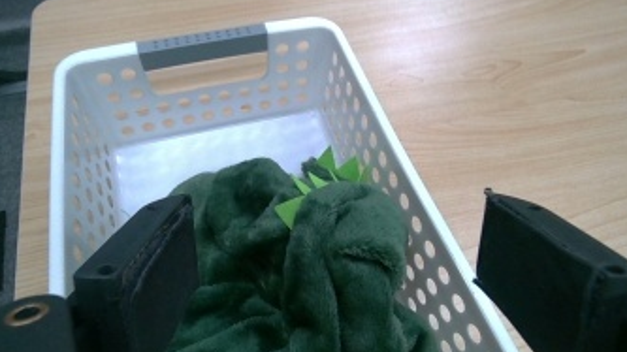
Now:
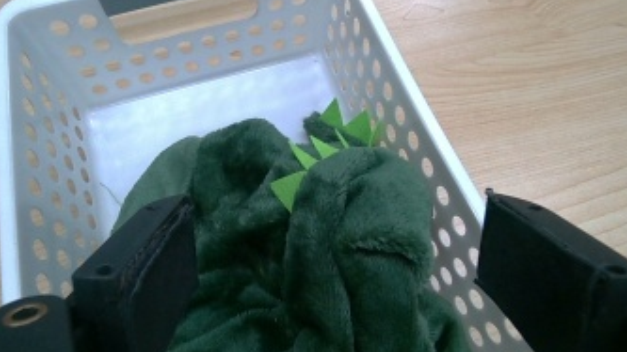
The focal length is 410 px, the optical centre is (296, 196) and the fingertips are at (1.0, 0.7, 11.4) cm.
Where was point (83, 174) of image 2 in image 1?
[109, 200]
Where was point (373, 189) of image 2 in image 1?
[358, 210]
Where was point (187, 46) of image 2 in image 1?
[206, 98]
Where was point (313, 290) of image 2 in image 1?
[307, 289]
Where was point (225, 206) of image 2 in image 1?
[234, 226]
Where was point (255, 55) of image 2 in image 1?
[262, 109]
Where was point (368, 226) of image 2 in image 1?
[353, 237]
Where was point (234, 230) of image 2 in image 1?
[242, 244]
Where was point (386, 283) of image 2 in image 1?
[367, 283]
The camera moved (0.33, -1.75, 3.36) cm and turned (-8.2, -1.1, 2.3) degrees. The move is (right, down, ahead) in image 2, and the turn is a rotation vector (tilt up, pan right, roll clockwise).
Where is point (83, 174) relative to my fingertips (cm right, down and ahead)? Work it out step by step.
Same point in image 1: (109, 200)
Lens distortion: small
With the camera's turn undone = (109, 200) rotated by (8.2, 1.1, -2.3) degrees = (116, 149)
Disparity in x = 116 - 83 = 33 px
Pixels from centre = 116 - 296 = -180 px
Depth = (focal length * move right - pixels from centre * move ahead) / disparity = (410 * 0.33 - (-180) * 3.36) / 33 = (135.3 - (-604.8)) / 33 = 740.1 / 33 = 22.4 cm
Right of the camera = (x - centre x) * depth / focal length = (83 - 296) * 22.4 / 410 = -11.6 cm
Down from the camera = (y - centre y) * depth / focal length = (174 - 196) * 22.4 / 410 = -1.2 cm
Offset = (right, down, depth) - fingertips = (-11.6, -1.2, 22.4) - (1.0, 0.7, 11.4) = (-12.6, -1.9, 11.0) cm
Between the fingers? no
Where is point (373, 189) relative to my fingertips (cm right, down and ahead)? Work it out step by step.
Same point in image 1: (358, 210)
Lens distortion: small
With the camera's turn undone = (358, 210) rotated by (8.2, 1.1, -2.3) degrees = (366, 148)
Disparity in y = 148 - 189 = -41 px
Pixels from centre = 148 - 196 = -48 px
Depth = (focal length * move down - pixels from centre * move ahead) / disparity = (410 * (-1.75) - (-48) * 3.36) / (-41) = (-717.5 - (-161.28)) / (-41) = -556.22 / (-41) = 13.6 cm
Right of the camera = (x - centre x) * depth / focal length = (373 - 296) * 13.6 / 410 = 2.6 cm
Down from the camera = (y - centre y) * depth / focal length = (189 - 196) * 13.6 / 410 = -0.2 cm
Offset = (right, down, depth) - fingertips = (2.6, -0.2, 13.6) - (1.0, 0.7, 11.4) = (1.6, -0.9, 2.2) cm
Between the fingers? no
